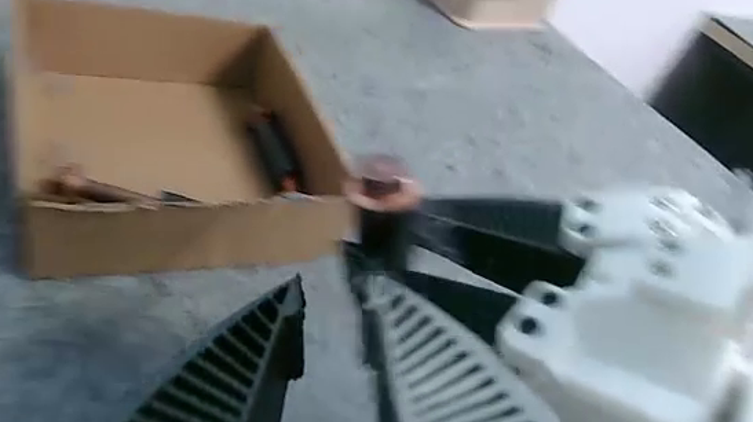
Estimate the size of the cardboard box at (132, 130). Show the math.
Actual span ≈ 15.7 cm
Endpoints: (10, 138), (322, 119)
Span in the image = √((322 - 10)² + (138 - 119)²) = 313 px
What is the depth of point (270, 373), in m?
0.108
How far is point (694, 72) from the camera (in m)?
1.137
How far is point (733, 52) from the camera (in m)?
1.095
